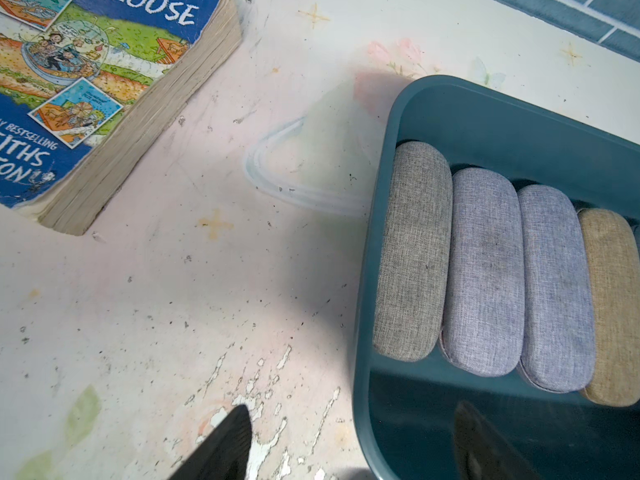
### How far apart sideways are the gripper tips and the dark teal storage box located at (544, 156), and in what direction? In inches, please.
6.5 inches right

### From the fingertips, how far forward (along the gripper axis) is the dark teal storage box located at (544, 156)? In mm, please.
183 millimeters

